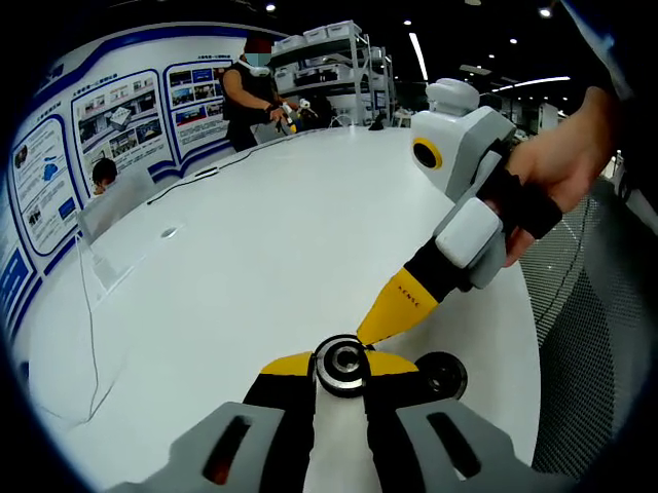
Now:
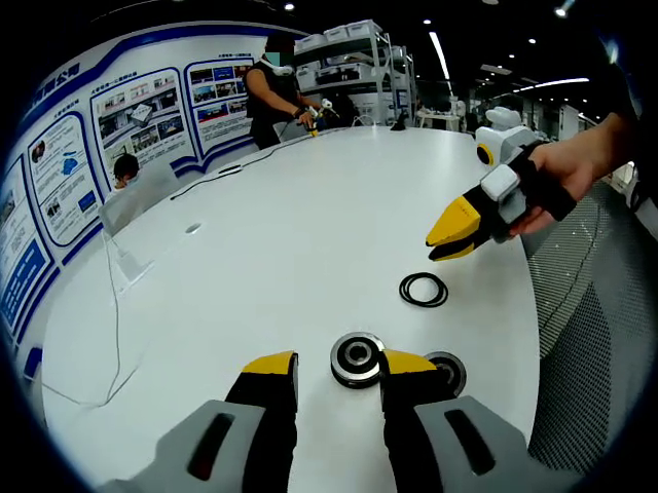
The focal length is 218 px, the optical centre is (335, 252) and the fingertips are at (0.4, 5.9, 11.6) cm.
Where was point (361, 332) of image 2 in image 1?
[348, 335]
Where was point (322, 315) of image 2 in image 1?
[304, 319]
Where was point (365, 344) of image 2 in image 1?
[354, 349]
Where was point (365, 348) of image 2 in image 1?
[354, 352]
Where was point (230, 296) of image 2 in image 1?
[207, 301]
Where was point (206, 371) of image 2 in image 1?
[188, 383]
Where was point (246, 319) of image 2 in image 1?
[225, 326]
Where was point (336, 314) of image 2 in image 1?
[319, 317]
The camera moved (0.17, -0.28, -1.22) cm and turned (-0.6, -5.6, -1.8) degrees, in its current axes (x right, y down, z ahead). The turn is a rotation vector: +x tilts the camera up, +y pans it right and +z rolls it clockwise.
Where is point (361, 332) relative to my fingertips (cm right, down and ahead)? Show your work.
Same point in image 1: (348, 335)
Lens distortion: small
Without the rotation = (348, 335) rotated by (0.6, 5.6, 1.8) degrees = (367, 334)
Shift in x = 367 − 361 = 6 px, too small to triangulate
Depth by eye ≈ 16.3 cm
Right of the camera ≈ 2.0 cm
Down from the camera ≈ 6.3 cm
From the fingertips = (right, down, depth) − fingertips = (2.0, 6.3, 16.3) − (0.4, 5.9, 11.6) = (1.6, 0.4, 4.7) cm
Between the fingers? no
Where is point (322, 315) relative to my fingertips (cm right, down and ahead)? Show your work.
Same point in image 1: (304, 319)
Lens distortion: small
Without the rotation = (304, 319) rotated by (0.6, 5.6, 1.8) degrees = (324, 315)
Shift in x = 324 − 322 = 2 px, too small to triangulate
Depth by eye ≈ 20.4 cm
Right of the camera ≈ -1.3 cm
Down from the camera ≈ 6.1 cm
From the fingertips = (right, down, depth) − fingertips = (-1.3, 6.1, 20.4) − (0.4, 5.9, 11.6) = (-1.7, 0.2, 8.8) cm
Between the fingers? no
